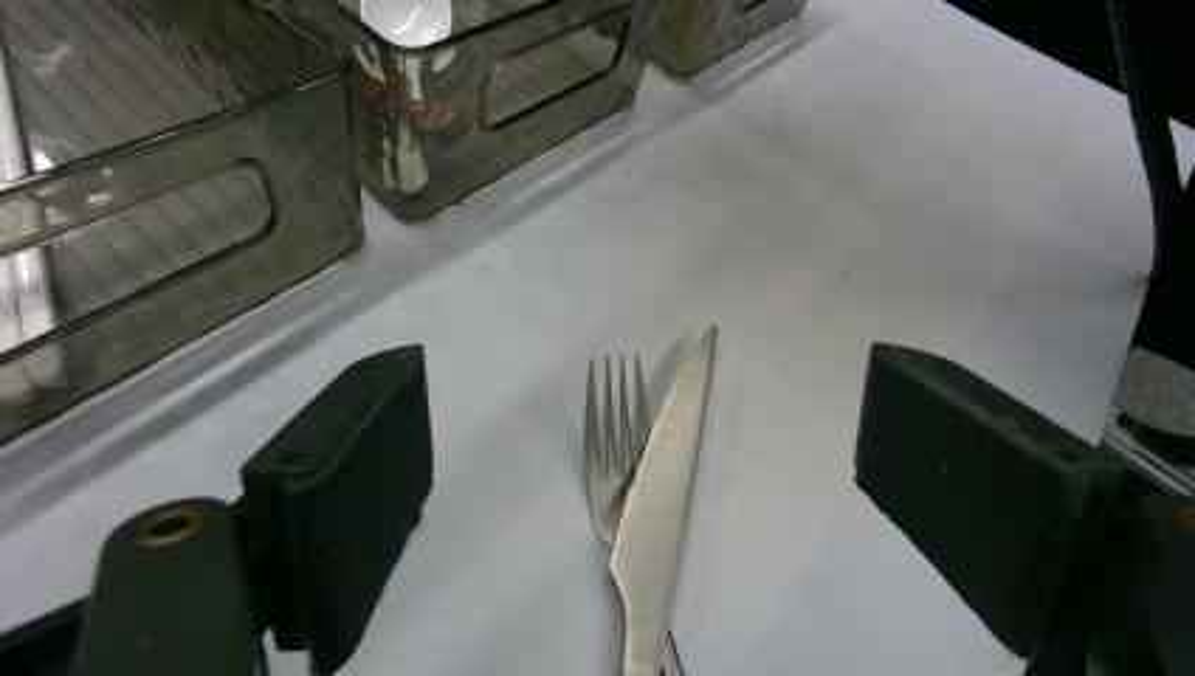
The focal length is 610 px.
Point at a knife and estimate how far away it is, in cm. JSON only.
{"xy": [649, 542], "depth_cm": 18.9}
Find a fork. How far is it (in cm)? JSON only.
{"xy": [613, 443], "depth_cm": 20.9}
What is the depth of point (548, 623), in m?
0.174
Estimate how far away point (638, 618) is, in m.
0.177
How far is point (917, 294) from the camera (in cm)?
28.5
